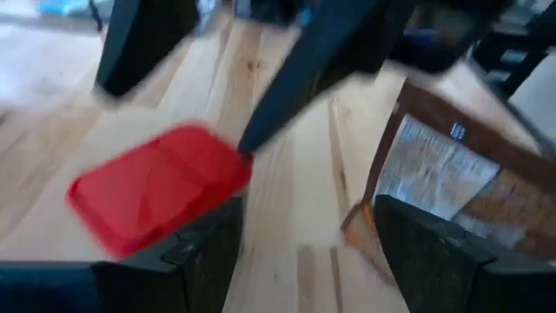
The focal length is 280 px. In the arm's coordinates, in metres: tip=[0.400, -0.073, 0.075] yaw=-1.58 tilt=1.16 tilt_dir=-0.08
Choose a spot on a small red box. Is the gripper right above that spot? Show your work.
Small red box: pixel (175, 177)
Going straight down, the gripper lands at: (277, 290)
Offset right in the image ≈ -0.052 m
Offset up in the image ≈ 0.010 m
Image right, in the arm's axes = (cos(yaw), sin(yaw)) = (cos(-1.58), sin(-1.58)) = (-0.009, -1.000)
Image up, in the arm's axes = (-sin(yaw), cos(yaw)) = (1.000, -0.009)
Move = offset right × image right + offset up × image up = -0.052 × (-0.009, -1.000) + 0.010 × (1.000, -0.009) = (0.010, 0.052) m
Target = tip + move = (0.400, -0.073) + (0.010, 0.052) = (0.410, -0.021) m
Length of the move = √(0.010² + 0.052²) = 0.053 m
Lined up (within 0.02 m)? 0.053 ≥ 0.02, so no
